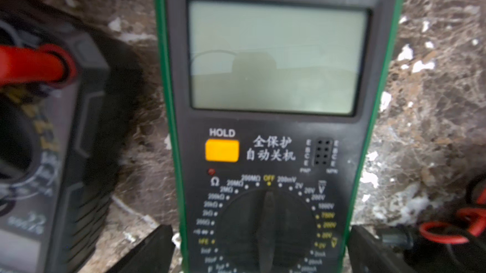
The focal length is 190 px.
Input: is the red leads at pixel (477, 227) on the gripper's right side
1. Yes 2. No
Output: 1.
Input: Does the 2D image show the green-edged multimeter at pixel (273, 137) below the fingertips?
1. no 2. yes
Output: 1.
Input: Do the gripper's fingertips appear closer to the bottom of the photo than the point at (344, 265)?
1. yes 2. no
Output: 2.
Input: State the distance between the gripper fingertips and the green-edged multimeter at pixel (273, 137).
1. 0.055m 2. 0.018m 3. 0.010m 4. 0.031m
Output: 1.
